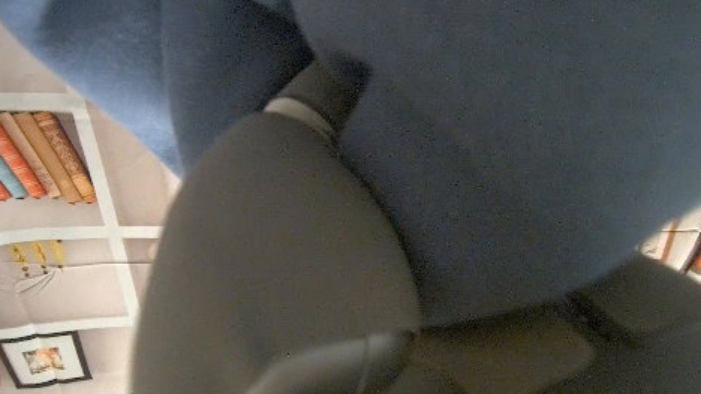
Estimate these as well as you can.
(1) Distance of the spot at (50, 286) from the lens?
Solution: 48.3 cm
(2) Tell me the distance from the viewpoint to the spot at (114, 262).
Solution: 48.3 cm
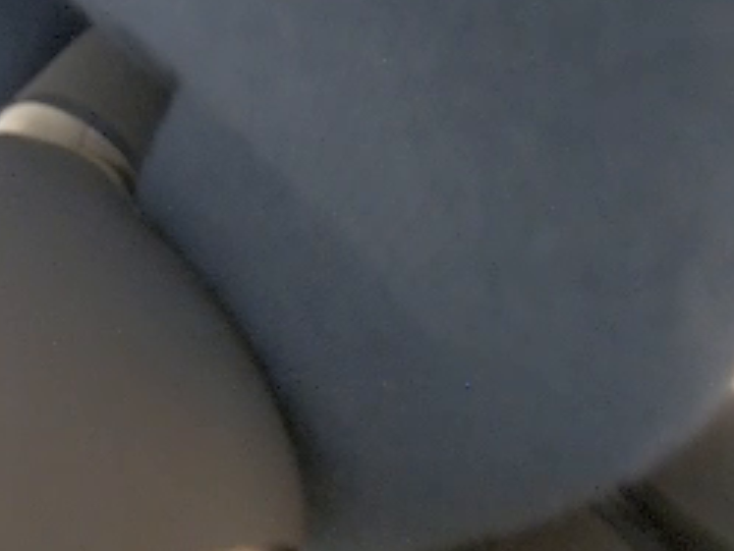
(3) Distance of the spot at (479, 508) from the lens?
Solution: 6.9 cm
(4) Tell me the distance from the viewpoint to the spot at (402, 33).
Solution: 5.8 cm
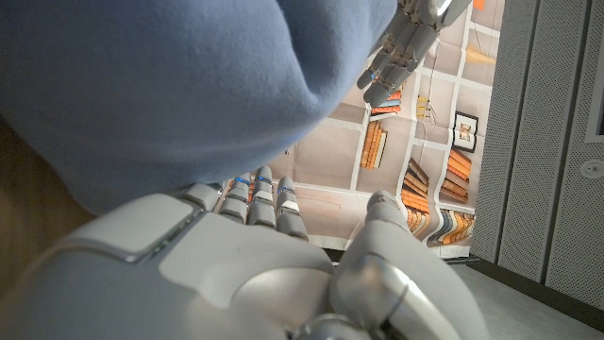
(5) Distance of the spot at (389, 125) from the lens?
Solution: 62.9 cm
(6) Tell me the distance from the viewpoint to the spot at (519, 315).
Solution: 92.1 cm
